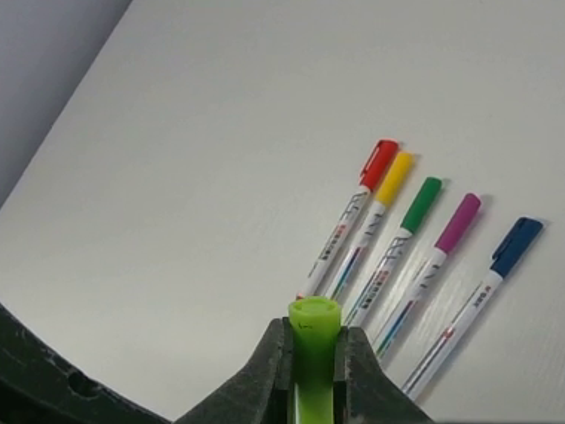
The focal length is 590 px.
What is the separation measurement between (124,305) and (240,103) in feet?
0.704

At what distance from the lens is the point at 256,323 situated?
43.5 cm

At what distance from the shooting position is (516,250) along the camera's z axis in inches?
13.41

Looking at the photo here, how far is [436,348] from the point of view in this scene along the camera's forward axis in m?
0.341

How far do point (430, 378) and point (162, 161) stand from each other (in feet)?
1.189

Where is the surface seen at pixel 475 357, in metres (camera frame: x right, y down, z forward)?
(0.113, 0.086, 0.330)

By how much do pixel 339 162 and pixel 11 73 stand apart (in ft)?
1.661

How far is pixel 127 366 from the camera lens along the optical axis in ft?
1.611

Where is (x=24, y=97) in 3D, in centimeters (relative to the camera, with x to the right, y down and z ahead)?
(-32.3, -14.2, 79.1)

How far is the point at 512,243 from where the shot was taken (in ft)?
1.122

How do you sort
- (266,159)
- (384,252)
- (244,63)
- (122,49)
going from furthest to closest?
(122,49)
(244,63)
(266,159)
(384,252)

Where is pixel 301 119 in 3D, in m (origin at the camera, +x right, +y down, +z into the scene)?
(0.017, -0.078, 0.513)

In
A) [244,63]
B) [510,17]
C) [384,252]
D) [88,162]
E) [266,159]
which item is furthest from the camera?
[88,162]

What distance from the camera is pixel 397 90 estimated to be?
18.35 inches

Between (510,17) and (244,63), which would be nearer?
(510,17)

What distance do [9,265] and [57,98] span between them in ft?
0.838

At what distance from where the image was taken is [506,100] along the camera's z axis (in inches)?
15.87

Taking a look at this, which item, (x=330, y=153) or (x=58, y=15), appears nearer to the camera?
(x=330, y=153)

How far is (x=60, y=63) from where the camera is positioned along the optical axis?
815 millimetres

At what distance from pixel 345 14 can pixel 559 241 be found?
30.9 cm

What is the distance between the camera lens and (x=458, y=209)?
0.372 metres

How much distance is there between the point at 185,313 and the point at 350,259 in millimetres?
155

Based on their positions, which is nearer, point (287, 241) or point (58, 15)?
point (287, 241)
